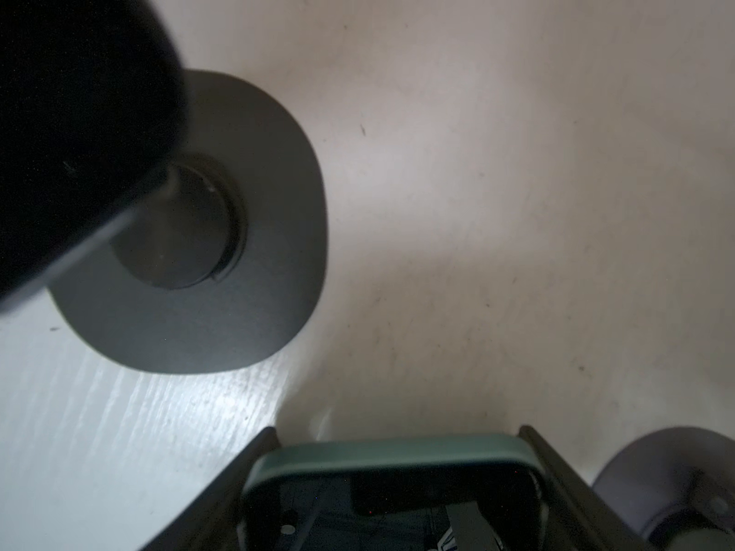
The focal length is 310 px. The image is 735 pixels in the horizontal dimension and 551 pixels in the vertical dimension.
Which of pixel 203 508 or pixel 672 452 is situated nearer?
pixel 203 508

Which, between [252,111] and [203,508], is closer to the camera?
[203,508]

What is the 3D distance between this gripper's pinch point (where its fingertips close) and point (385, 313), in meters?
0.04

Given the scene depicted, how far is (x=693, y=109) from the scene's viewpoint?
0.291 feet

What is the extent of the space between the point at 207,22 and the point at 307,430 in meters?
0.12

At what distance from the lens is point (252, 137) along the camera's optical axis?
92 mm

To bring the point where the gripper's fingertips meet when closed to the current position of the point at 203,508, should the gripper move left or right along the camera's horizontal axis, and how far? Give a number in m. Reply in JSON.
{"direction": "left", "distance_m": 0.043}

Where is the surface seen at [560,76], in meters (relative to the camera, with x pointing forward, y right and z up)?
(0.089, 0.059, 0.056)

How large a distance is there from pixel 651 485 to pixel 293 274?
0.14 meters

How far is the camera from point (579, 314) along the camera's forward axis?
0.10 meters

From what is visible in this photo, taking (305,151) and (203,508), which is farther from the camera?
(305,151)

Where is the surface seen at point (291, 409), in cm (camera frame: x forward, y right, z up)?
(9.9, -2.3, -3.9)

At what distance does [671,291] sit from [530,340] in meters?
0.05

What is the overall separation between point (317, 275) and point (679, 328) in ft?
0.39

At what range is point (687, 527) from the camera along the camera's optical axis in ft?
0.31

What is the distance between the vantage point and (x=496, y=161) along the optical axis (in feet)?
0.30

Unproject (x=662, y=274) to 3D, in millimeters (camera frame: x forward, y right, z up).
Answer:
(93, 96, 0)

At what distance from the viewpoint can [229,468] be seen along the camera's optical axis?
0.08 meters

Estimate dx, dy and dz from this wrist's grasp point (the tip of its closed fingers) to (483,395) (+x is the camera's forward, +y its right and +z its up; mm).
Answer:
(3, 30, 13)

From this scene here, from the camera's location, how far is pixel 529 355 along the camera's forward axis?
0.317ft

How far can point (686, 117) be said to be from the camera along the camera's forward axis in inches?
3.50

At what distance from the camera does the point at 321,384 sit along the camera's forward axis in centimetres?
9.8

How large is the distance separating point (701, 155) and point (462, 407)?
0.353 feet

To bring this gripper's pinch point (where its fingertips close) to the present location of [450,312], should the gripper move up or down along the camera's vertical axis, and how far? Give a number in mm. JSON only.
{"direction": "up", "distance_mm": 39}

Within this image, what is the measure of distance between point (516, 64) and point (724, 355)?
11.4cm
